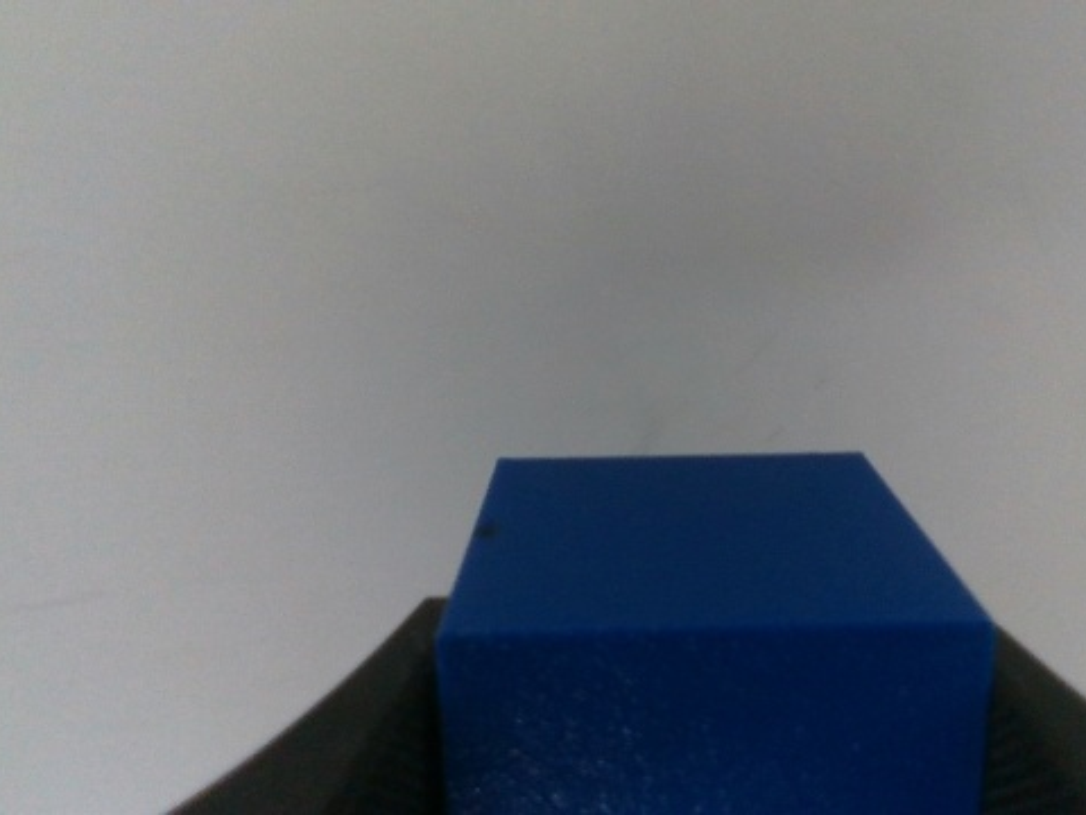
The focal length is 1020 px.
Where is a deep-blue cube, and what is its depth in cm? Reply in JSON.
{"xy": [718, 625], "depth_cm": 9.5}
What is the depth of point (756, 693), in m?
0.097
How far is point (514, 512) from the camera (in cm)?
12.2
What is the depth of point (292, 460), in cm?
22.7
